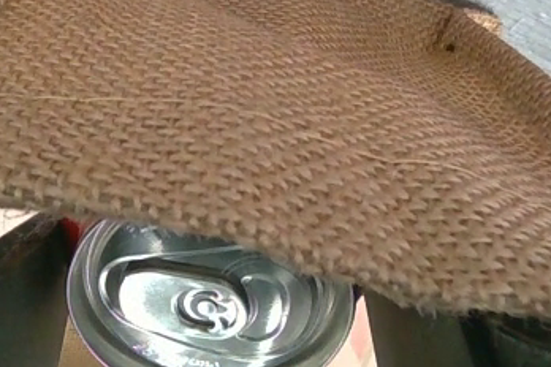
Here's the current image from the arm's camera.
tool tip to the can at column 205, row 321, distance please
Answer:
Around 0.039 m to the can at column 205, row 321.
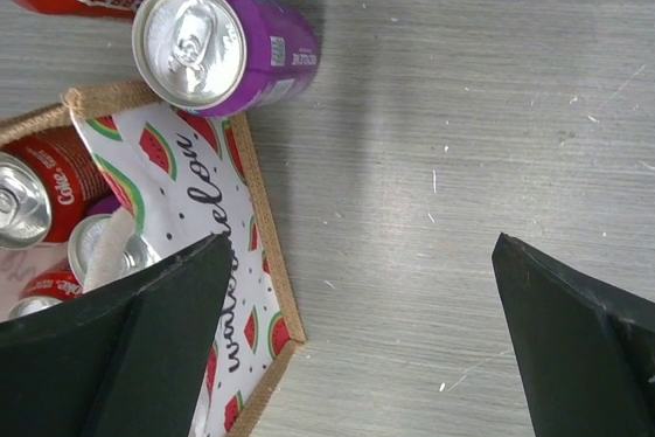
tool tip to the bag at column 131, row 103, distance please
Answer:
Around 0.138 m to the bag at column 131, row 103.
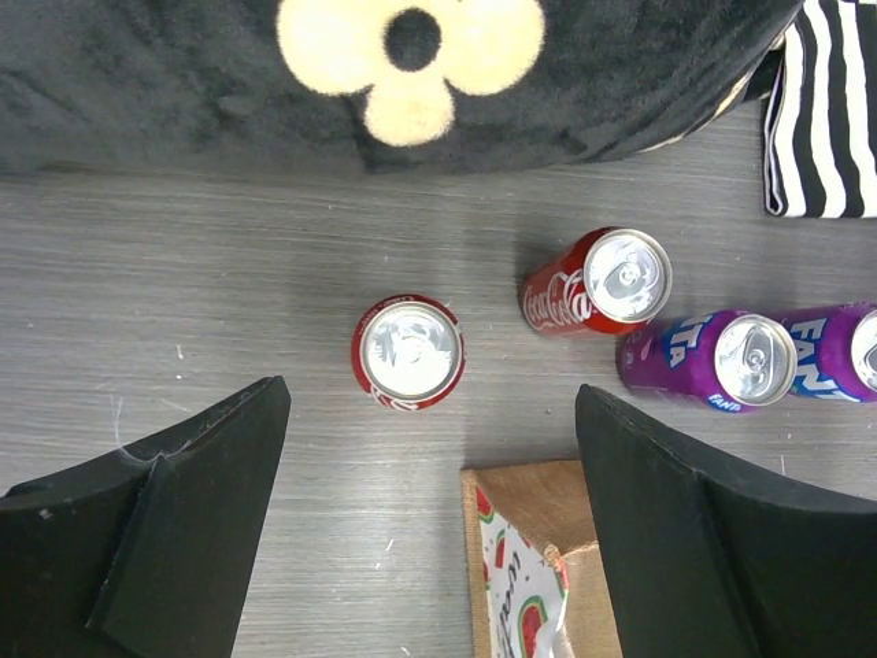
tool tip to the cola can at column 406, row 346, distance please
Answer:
Around 0.138 m to the cola can at column 406, row 346.
